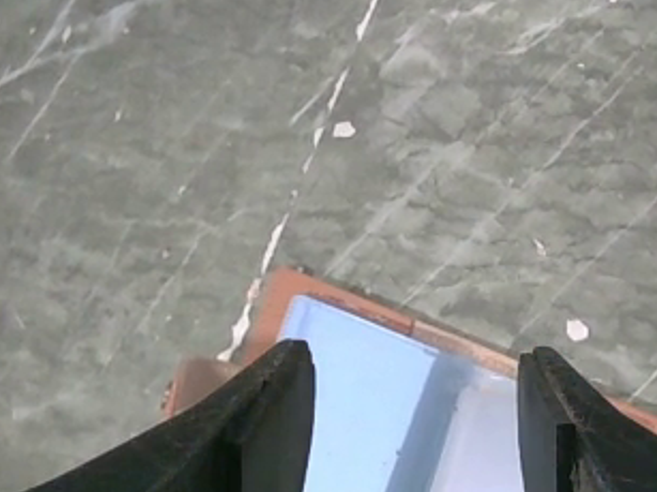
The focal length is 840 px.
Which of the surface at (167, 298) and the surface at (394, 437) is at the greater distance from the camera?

the surface at (167, 298)

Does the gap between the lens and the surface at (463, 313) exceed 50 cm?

no

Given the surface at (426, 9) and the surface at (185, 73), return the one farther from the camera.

the surface at (185, 73)

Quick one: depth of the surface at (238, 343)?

~32.3 cm

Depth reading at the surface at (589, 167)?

~26.6 cm

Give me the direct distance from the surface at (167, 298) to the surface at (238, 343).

~3.7 cm

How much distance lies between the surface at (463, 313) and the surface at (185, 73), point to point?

~15.2 cm

